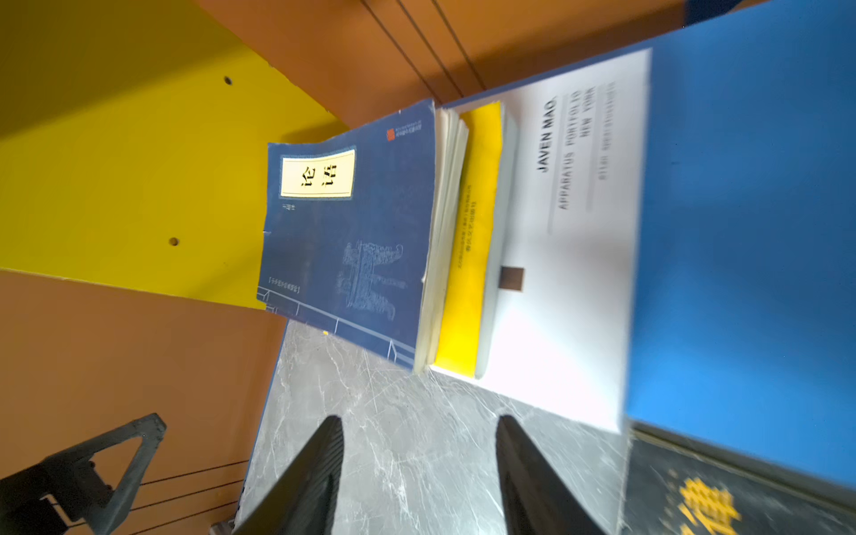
Prompt: how much to move the arm left or right and up or down so it lines up with the navy book at (352, 186)
Round it.
Response: Translate 4 cm to the left and 4 cm up.

Prompt: Determine if the end effector, advanced 30 cm along its pointing direction, would still be short of the yellow label at (313, 177). (yes/no)
Response: no

Prompt: Please state the horizontal and vertical adjustment that aligns the gripper's axis with the yellow label at (313, 177). Round it.
Response: 8 cm to the left and 3 cm up, then it's aligned.

Prompt: Please report the distance between the fingertips and the yellow book at (462, 326). Round it.
Response: 8 cm away.

Prompt: How far should the end effector advance along its axis to be level with the navy book at (352, 186)? Round it.
Response: Something like 14 cm.

